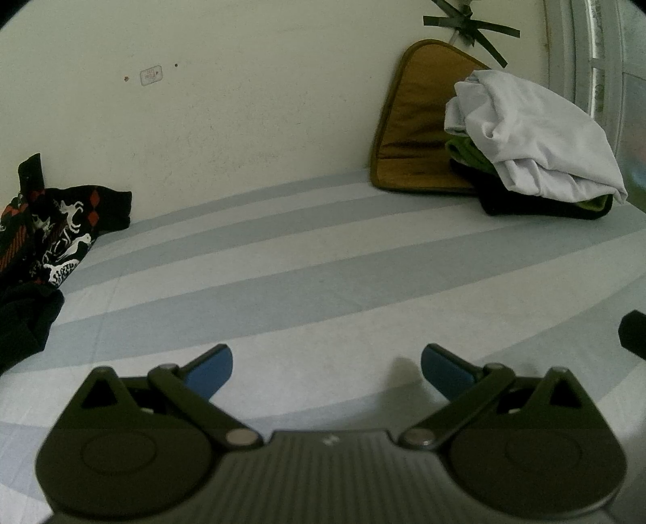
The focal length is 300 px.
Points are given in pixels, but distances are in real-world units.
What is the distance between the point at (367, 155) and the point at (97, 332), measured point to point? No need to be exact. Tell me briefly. 441 mm
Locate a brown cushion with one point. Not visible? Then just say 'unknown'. (420, 120)
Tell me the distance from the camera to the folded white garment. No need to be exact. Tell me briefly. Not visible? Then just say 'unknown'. 233 mm or so.
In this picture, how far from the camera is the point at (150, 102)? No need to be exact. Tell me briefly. Roughly 319 mm from the viewpoint.
